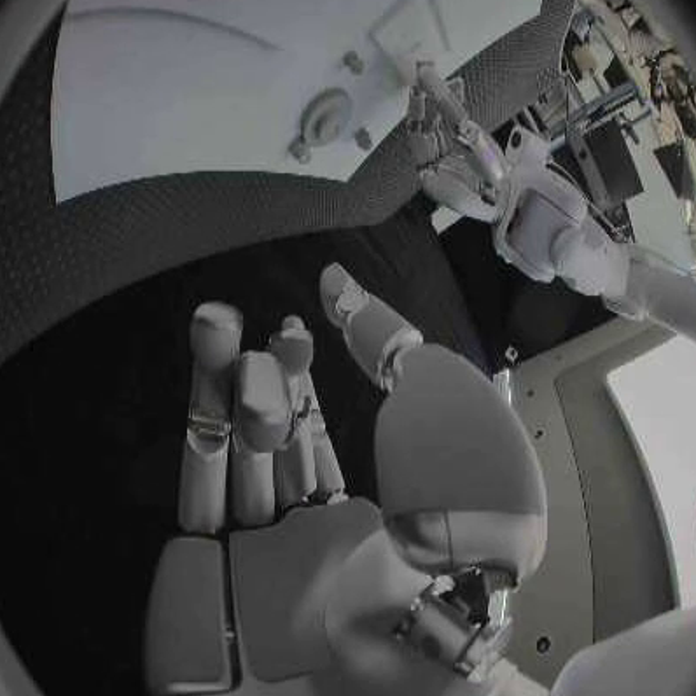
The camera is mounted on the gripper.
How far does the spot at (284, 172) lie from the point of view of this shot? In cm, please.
25.9 centimeters
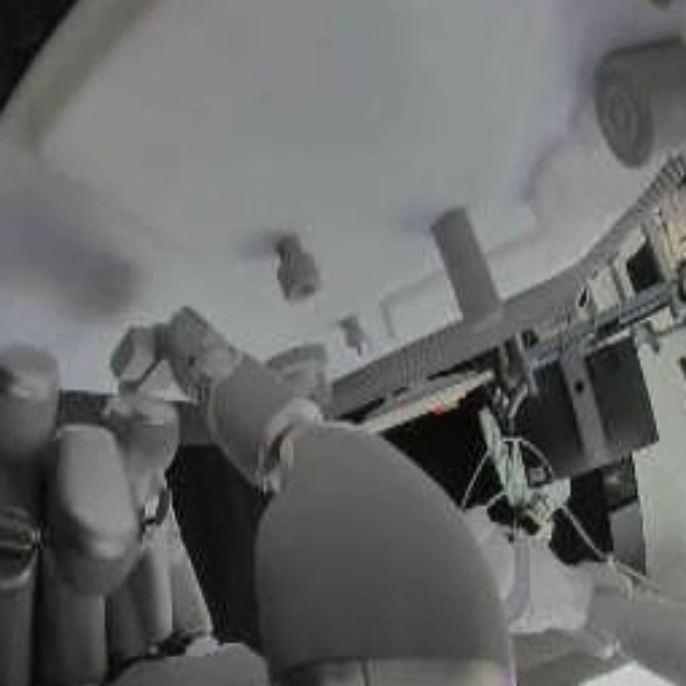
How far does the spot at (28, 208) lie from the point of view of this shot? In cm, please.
6.7 centimeters
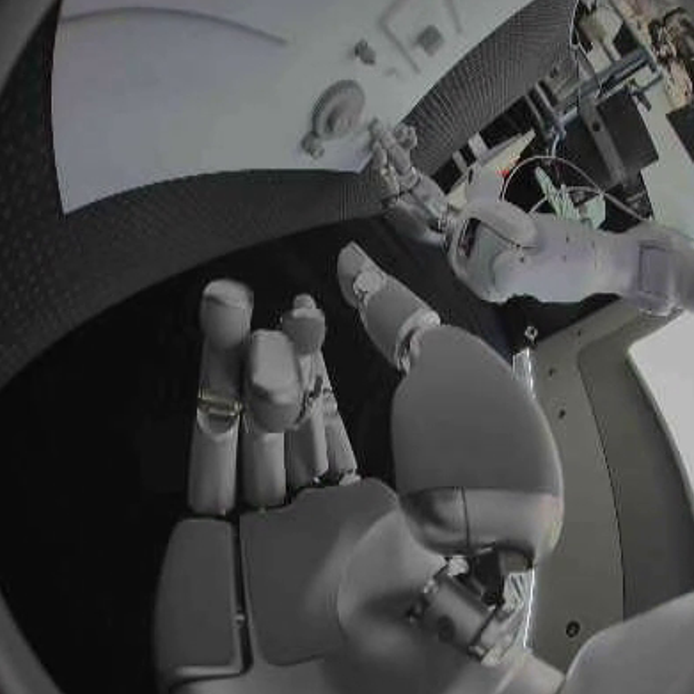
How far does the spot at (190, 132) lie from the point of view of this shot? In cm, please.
12.6 centimeters
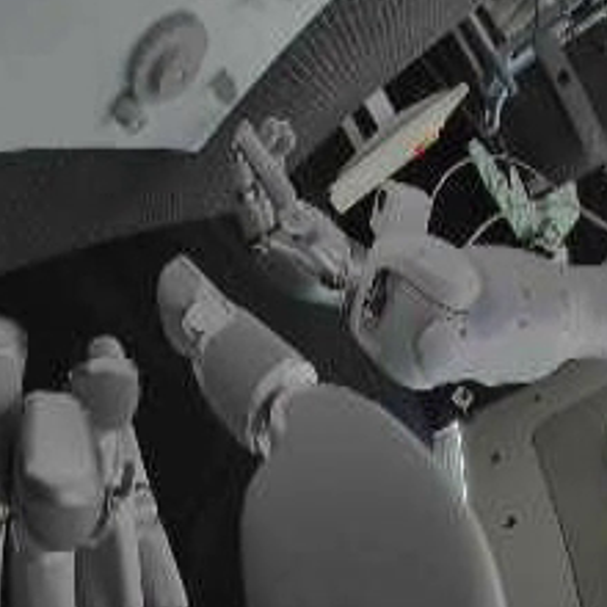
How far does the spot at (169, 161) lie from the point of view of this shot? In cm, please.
38.1 centimeters
